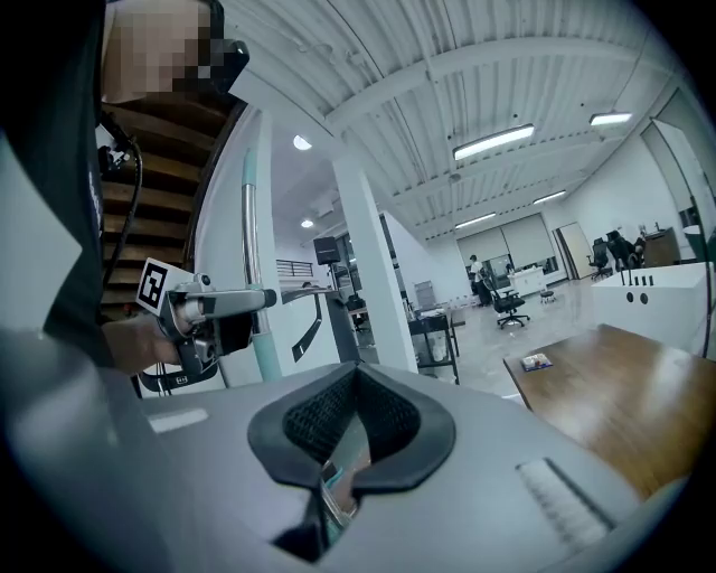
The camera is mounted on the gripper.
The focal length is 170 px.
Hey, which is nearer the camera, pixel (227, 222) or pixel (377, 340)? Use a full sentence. Between pixel (227, 222) and pixel (377, 340), the one more in the foreground is pixel (227, 222).
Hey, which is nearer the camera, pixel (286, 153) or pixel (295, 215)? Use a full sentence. Between pixel (286, 153) and pixel (295, 215), the one more in the foreground is pixel (286, 153).
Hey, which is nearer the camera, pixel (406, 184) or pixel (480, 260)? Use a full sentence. Between pixel (406, 184) and pixel (480, 260), the one more in the foreground is pixel (406, 184).
